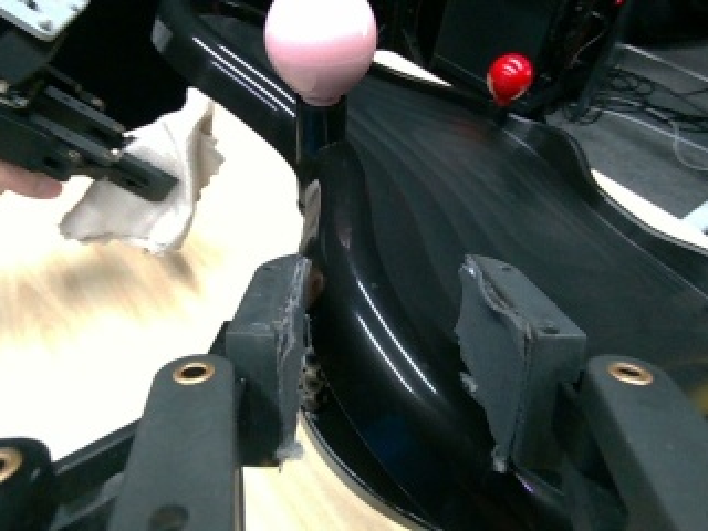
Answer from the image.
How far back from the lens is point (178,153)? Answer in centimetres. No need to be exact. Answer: Roughly 32 cm from the viewpoint.
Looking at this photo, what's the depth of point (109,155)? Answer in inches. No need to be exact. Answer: About 12 in.
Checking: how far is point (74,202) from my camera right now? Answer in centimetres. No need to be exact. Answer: Estimated at 44 cm.
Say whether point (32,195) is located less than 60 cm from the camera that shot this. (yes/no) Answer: Yes.
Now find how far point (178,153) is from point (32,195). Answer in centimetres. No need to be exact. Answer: Roughly 9 cm.
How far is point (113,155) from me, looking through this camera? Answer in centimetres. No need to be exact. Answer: Looks like 30 cm.
